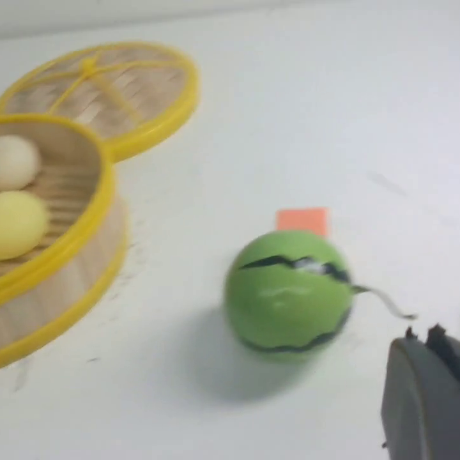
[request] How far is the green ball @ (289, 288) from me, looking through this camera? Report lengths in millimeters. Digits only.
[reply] 304
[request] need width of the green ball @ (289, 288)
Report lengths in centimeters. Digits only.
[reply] 6.9
